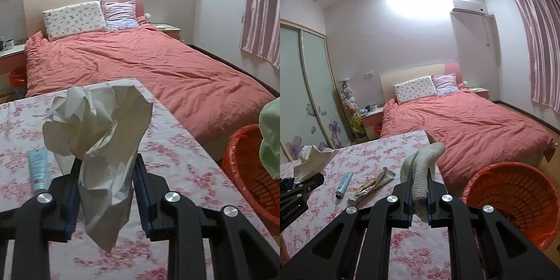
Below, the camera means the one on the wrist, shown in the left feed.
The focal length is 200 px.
(1) Say which is nearer to the lens: the spot at pixel (x=184, y=50) or the crumpled paper at pixel (x=101, y=129).
Options: the spot at pixel (x=184, y=50) | the crumpled paper at pixel (x=101, y=129)
Solution: the crumpled paper at pixel (x=101, y=129)
(2) Range to the spot at pixel (x=58, y=32)?
Options: 5ft | 3ft
Solution: 5ft
(3) Say how far the spot at pixel (x=159, y=83) is from the crumpled paper at pixel (x=101, y=129).
Options: 2ft | 3ft | 6ft | 12ft
Solution: 3ft
